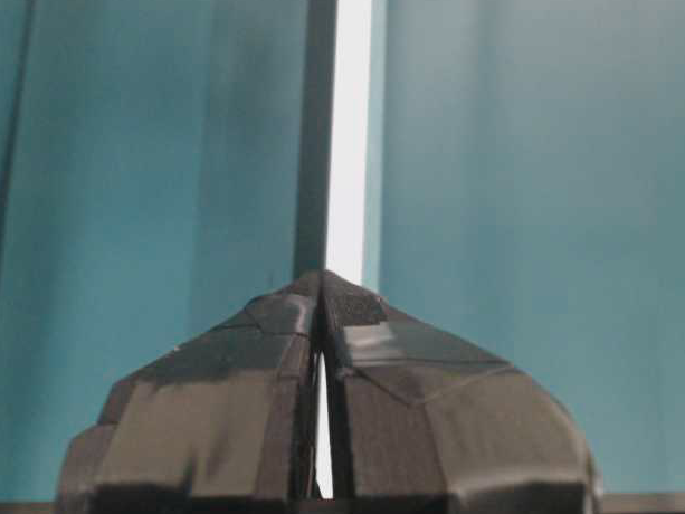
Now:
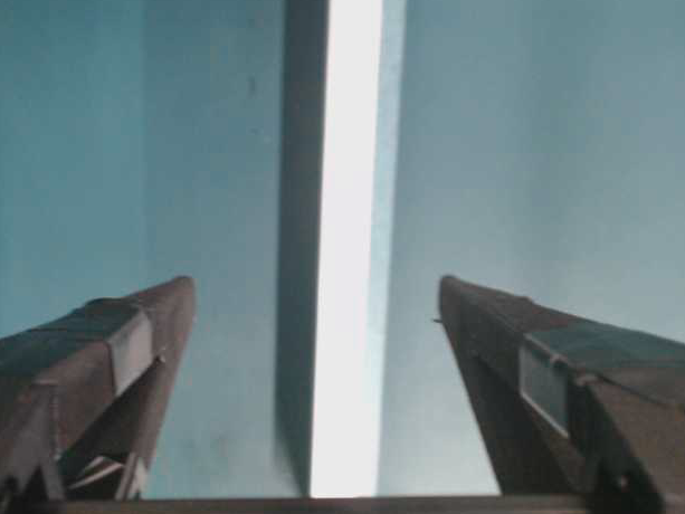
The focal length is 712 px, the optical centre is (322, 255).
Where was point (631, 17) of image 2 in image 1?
[539, 231]
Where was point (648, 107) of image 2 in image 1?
[560, 292]
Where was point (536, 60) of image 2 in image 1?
[476, 260]
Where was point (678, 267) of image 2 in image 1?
[600, 414]
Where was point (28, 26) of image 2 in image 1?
[118, 230]
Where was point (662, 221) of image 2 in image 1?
[582, 377]
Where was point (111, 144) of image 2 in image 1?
[167, 314]
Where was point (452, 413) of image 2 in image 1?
out of view
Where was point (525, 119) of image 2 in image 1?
[472, 300]
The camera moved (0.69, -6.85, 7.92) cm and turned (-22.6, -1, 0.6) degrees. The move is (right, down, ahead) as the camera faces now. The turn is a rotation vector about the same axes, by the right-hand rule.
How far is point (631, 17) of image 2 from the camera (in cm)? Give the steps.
In image 1: (539, 231)
Lens distortion: small
With the camera's turn undone = (539, 231) rotated by (22.6, 1, -0.6) degrees = (573, -74)
Parallax in y = -74 - 17 = -91 px
Pixels from centre = -74 - 255 = -329 px
Depth = (focal length * move down - pixels from centre * move ahead) / parallax = (712 * (-6.85) - (-329) * 7.92) / (-91) = (-4877.2 - (-2605.68)) / (-91) = -2271.52 / (-91) = 25.0 cm
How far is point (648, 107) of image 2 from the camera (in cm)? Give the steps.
In image 1: (560, 292)
Lens distortion: small
With the camera's turn undone = (560, 292) rotated by (22.6, 1, -0.6) degrees = (588, -2)
Parallax in y = -2 - 107 = -109 px
Pixels from centre = -2 - 255 = -257 px
Depth = (focal length * move down - pixels from centre * move ahead) / parallax = (712 * (-6.85) - (-257) * 7.92) / (-109) = (-4877.2 - (-2035.44)) / (-109) = -2841.76 / (-109) = 26.1 cm
